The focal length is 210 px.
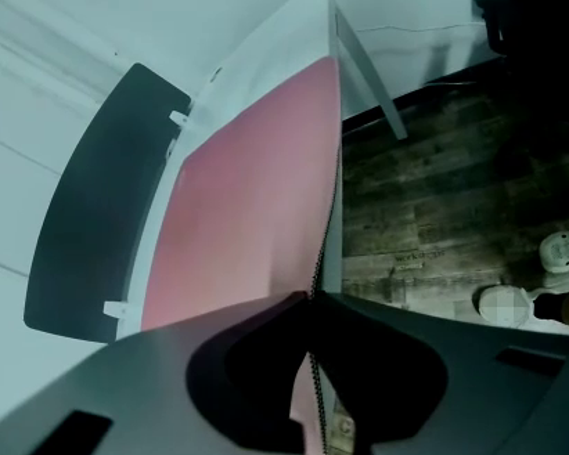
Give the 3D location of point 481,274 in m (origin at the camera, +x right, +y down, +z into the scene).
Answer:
(0.655, 0.190, 0.539)

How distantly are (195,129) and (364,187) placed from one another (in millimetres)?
746

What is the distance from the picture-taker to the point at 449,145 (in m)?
0.668

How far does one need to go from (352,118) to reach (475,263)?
2.848 feet

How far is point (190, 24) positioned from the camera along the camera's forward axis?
0.506 m

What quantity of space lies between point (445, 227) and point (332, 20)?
755 mm

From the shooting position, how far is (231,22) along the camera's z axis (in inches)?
19.85

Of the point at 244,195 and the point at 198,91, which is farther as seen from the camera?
the point at 198,91

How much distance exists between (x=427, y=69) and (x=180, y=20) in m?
0.983

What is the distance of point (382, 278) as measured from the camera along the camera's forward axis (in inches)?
30.64

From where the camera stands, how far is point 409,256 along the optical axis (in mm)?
726

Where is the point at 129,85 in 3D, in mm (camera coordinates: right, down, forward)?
(-496, -413, 481)

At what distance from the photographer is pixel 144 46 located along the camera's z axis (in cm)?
56.1

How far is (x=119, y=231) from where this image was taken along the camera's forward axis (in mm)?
498

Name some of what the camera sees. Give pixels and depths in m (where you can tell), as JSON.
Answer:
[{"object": "pink desk mat", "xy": [245, 208], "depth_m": 0.202}, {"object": "dark flat panel", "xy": [92, 208]}, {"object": "white table", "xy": [280, 42], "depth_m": 0.309}]

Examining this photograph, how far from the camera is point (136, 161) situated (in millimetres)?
527

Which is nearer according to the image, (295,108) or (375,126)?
(295,108)

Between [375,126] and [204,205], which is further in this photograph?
[375,126]
